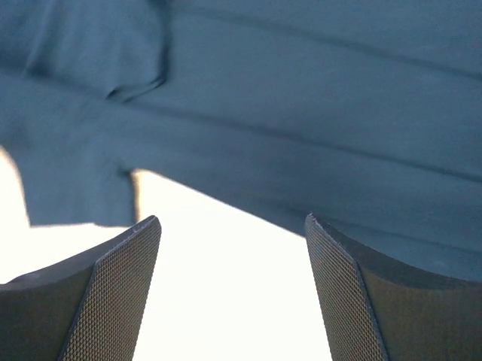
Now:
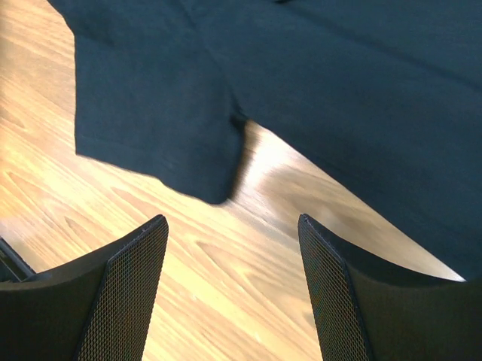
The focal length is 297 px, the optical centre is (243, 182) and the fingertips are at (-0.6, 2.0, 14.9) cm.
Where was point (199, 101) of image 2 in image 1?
[97, 167]
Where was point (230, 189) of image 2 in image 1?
[133, 216]
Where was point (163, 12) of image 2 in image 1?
[61, 122]
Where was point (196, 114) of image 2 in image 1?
[99, 175]
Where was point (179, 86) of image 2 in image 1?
[84, 161]
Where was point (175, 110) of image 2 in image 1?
[86, 176]
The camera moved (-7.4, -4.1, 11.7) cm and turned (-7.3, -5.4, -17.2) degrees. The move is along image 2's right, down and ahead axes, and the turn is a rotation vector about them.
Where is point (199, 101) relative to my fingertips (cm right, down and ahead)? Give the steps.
Match in image 1: (97, 167)
Lens distortion: small
Without the rotation = (97, 167) rotated by (7.3, 5.4, 17.2) degrees = (143, 92)
Shift in x = 143 - 199 = -56 px
Pixels from centre = 143 - 243 = -100 px
Depth = (focal length * move right - pixels from centre * move ahead) / shift = (297 * (-7.4) - (-100) * 11.7) / (-56) = (-2197.8 - (-1170)) / (-56) = -1027.8 / (-56) = 18.4 cm
Right of the camera = (x - centre x) * depth / focal length = (199 - 243) * 18.4 / 297 = -2.7 cm
Down from the camera = (y - centre y) * depth / focal length = (101 - 182) * 18.4 / 297 = -5.0 cm
From the fingertips = (right, down, depth) - fingertips = (-2.7, -5.0, 18.4) - (-0.6, 2.0, 14.9) = (-2.1, -7.0, 3.5) cm
If I closed now, would that point be between the fingertips? no
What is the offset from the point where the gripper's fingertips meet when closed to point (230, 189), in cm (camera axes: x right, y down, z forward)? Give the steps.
Match in image 1: (133, 216)
Lens distortion: small
Without the rotation = (133, 216) rotated by (7.3, 5.4, 17.2) degrees = (164, 149)
Shift in x = 164 - 230 = -66 px
Pixels from centre = 164 - 243 = -79 px
Depth = (focal length * move right - pixels from centre * move ahead) / shift = (297 * (-7.4) - (-79) * 11.7) / (-66) = (-2197.8 - (-924.3)) / (-66) = -1273.5 / (-66) = 19.3 cm
Right of the camera = (x - centre x) * depth / focal length = (230 - 243) * 19.3 / 297 = -0.8 cm
Down from the camera = (y - centre y) * depth / focal length = (189 - 182) * 19.3 / 297 = 0.5 cm
From the fingertips = (right, down, depth) - fingertips = (-0.8, 0.5, 19.3) - (-0.6, 2.0, 14.9) = (-0.2, -1.5, 4.4) cm
If I closed now, would that point be between the fingertips? no
